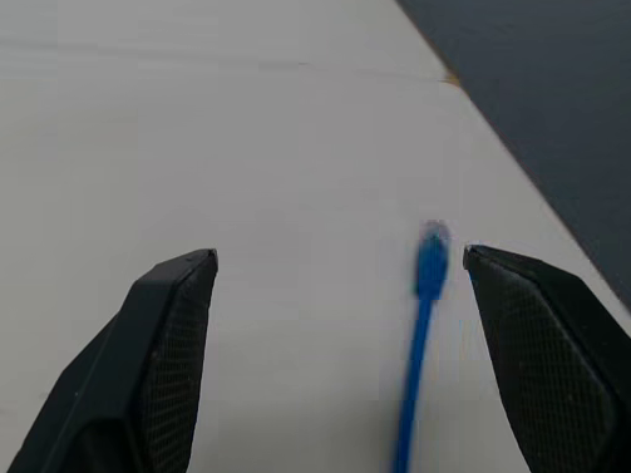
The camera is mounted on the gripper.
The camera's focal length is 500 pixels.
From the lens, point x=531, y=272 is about 8.1 cm away.
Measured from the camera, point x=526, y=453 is 8.0 cm away.
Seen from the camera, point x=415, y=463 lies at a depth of 15.8 cm.
